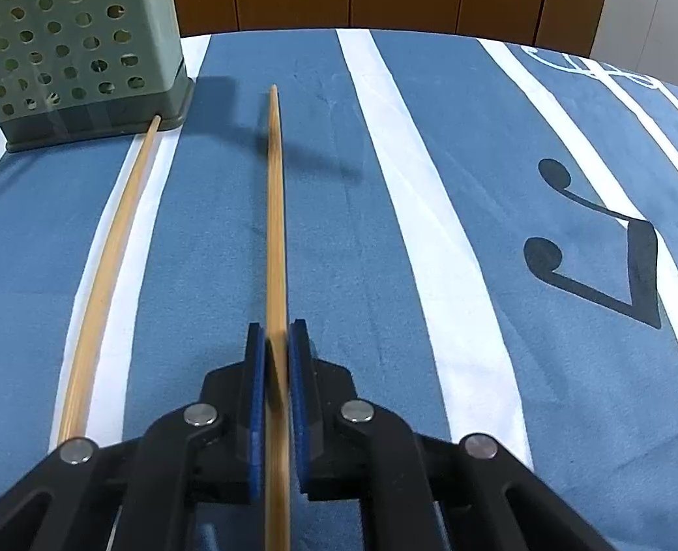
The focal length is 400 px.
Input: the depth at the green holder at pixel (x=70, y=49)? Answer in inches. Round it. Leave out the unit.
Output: 6
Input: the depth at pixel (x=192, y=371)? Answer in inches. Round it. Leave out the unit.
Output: 5
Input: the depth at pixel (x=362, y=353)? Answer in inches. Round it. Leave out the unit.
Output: 5
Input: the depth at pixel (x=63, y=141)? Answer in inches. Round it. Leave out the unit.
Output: 7
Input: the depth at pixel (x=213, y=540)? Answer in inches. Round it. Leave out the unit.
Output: 4
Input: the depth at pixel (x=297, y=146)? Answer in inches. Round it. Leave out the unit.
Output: 8
